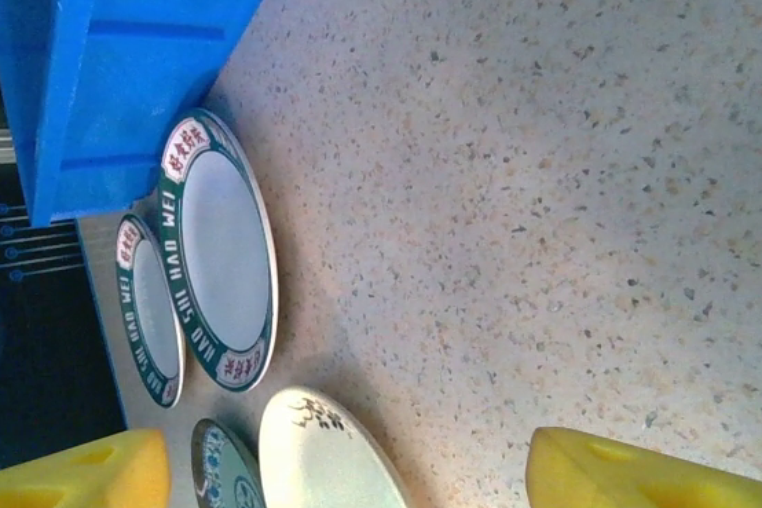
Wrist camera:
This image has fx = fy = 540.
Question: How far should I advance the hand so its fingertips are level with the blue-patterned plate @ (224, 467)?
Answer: 9.4 inches

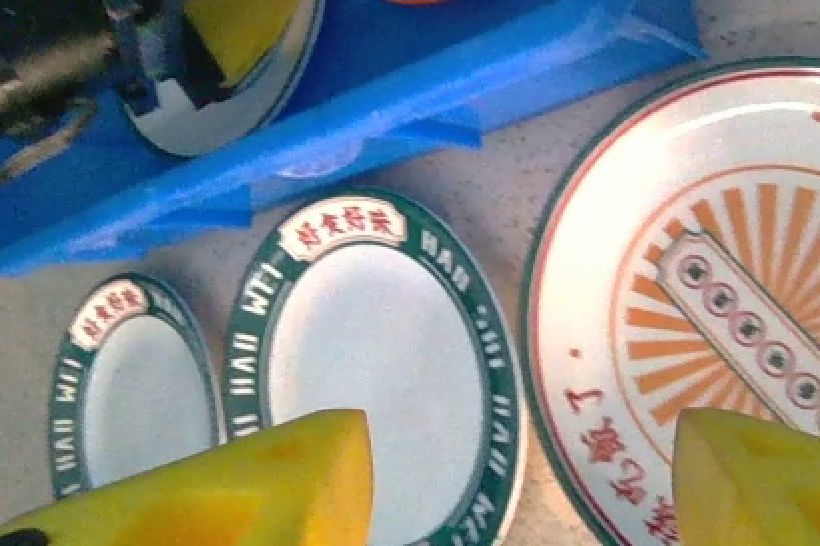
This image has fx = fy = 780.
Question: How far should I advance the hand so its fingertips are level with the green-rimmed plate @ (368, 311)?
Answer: 8.6 inches

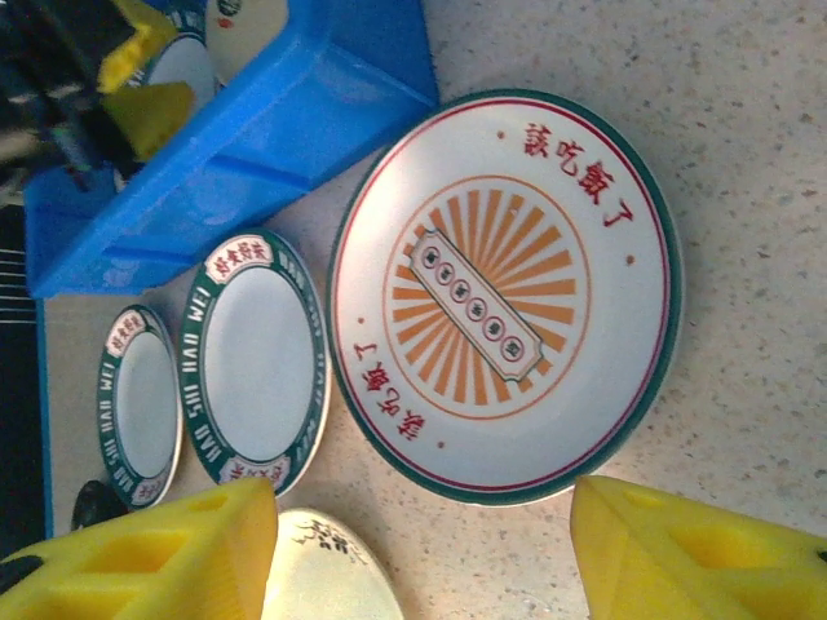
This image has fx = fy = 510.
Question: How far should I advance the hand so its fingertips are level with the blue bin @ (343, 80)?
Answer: 6.4 inches

